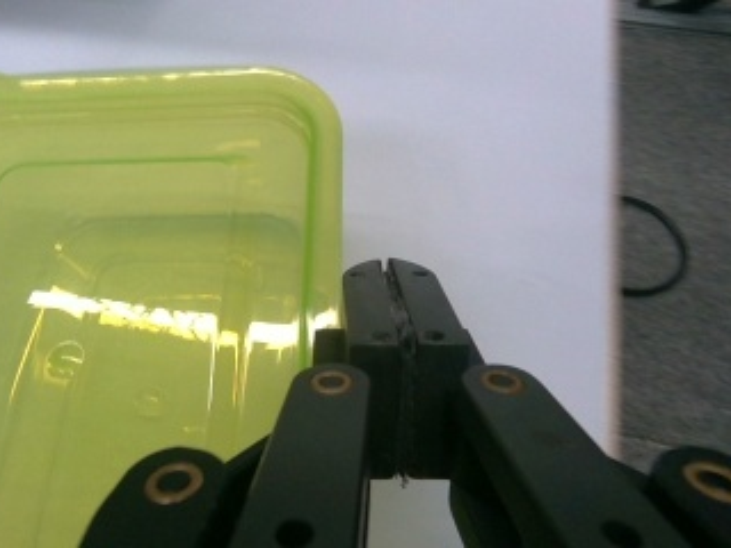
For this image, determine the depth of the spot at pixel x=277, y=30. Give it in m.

0.21

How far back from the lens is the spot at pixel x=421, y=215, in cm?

17

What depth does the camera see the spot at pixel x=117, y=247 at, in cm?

17

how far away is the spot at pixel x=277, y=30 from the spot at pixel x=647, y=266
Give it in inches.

32

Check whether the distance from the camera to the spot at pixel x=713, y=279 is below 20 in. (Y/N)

N

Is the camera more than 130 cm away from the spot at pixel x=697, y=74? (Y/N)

N

